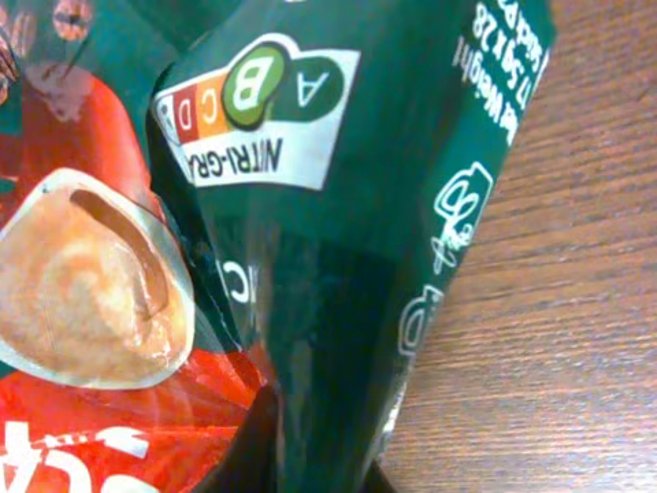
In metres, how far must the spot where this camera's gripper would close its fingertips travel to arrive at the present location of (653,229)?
0.099

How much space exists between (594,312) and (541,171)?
40mm

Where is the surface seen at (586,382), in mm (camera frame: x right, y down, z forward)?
(67, 36, 120)

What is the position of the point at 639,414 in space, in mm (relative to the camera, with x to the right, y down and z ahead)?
(78, 42, 116)

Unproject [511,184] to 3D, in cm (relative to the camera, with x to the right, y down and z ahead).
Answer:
(5.1, -1.7, 12.7)

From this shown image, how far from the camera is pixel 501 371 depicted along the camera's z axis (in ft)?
0.411

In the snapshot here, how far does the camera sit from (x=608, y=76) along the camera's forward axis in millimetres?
122

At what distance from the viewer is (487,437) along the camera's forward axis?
125 mm

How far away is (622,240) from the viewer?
119 mm

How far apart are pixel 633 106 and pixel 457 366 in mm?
83

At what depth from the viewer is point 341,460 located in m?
0.063

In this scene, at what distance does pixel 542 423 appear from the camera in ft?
0.399

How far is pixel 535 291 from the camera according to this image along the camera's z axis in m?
0.124

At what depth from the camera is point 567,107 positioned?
0.409ft

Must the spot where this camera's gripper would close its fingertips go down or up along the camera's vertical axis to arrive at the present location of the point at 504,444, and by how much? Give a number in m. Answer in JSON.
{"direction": "down", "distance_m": 0.020}

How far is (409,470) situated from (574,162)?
9.8 centimetres

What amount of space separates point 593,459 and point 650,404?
0.78 inches

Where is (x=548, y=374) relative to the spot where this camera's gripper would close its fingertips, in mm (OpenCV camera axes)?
(65, 0, 27)

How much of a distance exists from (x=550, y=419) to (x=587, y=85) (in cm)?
9.0

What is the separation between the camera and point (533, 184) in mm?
126
